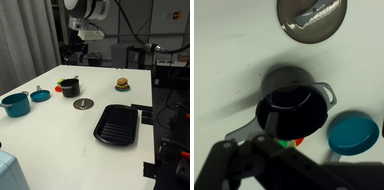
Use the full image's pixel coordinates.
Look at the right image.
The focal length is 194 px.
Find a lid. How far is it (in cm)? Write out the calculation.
Pixel: (315, 32)
Edge pixels: (279, 21), (342, 21)
Size in the image = 342 - 279 = 63 px
Real size ~ 10.7 cm
Distance from the camera = focal length * real size / size in the image = 194 * 10.7 / 63 = 32.9 cm
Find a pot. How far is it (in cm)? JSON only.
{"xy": [296, 116], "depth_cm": 38.1}
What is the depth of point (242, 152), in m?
0.11
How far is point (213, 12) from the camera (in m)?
0.30
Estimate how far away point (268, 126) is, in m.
0.13
